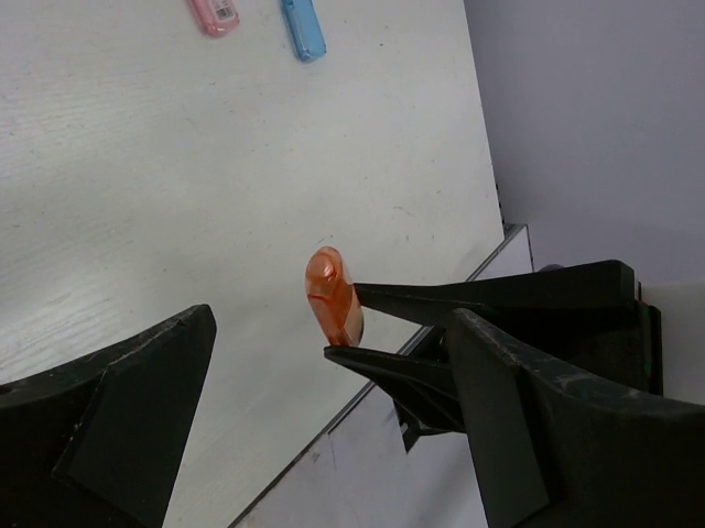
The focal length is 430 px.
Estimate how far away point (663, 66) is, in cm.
49.4
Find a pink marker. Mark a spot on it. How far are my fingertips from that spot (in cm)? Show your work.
Where the fingertips would meet: pixel (328, 316), depth ≈ 14.9 cm
Pink marker: pixel (218, 21), depth ≈ 28.3 cm
Forward = object depth - fingertip depth = 28.3 - 14.9 = 13.4 cm
Right of the fingertips ≈ -7.8 cm
Down from the fingertips ≈ -18.0 cm
Distance = sqrt(forward^2 + right^2 + down^2) = sqrt(13.4^2 + (-7.8)^2 + (-18.0)^2) = 23.8 cm
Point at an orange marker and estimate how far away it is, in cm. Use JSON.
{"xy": [332, 294], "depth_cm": 16.6}
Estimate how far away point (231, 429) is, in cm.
32.2
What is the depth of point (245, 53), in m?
0.31
